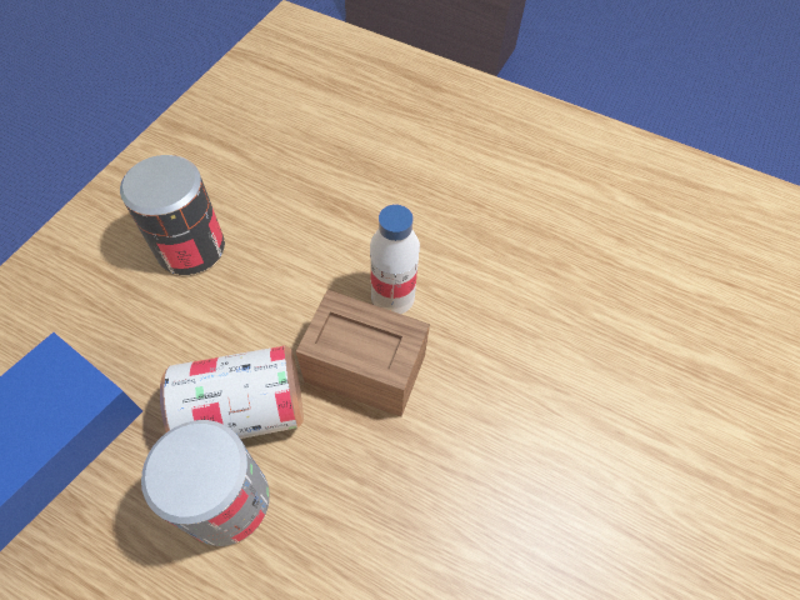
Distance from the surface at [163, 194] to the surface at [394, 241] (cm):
22.1
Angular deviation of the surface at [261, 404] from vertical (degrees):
50
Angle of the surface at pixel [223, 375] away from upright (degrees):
82
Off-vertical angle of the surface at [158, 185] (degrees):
90
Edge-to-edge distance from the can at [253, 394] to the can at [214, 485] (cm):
0.6
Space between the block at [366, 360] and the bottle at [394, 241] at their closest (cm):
3.0
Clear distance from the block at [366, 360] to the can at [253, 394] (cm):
0.4
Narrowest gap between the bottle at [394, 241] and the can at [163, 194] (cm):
16.9
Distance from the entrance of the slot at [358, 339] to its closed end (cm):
0.6
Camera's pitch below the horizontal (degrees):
59
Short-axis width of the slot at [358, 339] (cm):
3.4
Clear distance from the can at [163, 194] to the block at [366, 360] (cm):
14.6
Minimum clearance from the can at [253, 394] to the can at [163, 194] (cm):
12.3
